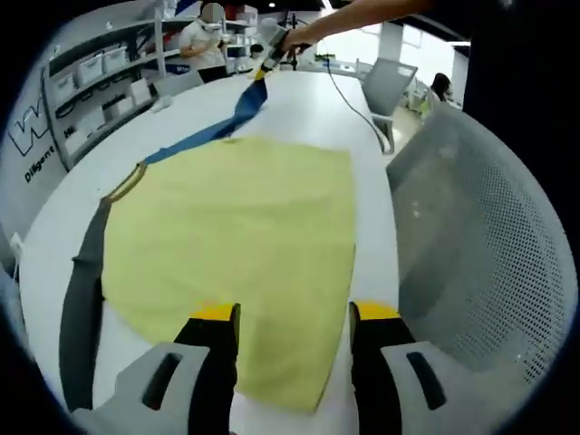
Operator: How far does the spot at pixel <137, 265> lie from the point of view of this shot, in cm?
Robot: 16.3 centimeters
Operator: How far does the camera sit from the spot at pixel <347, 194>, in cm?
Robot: 25.3 centimeters
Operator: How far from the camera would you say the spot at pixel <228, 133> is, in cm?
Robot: 38.8 centimeters
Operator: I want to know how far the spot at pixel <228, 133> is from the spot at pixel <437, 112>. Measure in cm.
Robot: 41.4 centimeters
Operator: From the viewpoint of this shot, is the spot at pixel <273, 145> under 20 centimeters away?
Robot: No
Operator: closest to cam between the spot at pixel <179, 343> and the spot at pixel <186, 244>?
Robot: The spot at pixel <179, 343>
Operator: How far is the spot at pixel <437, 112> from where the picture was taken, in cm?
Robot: 20.4 centimeters
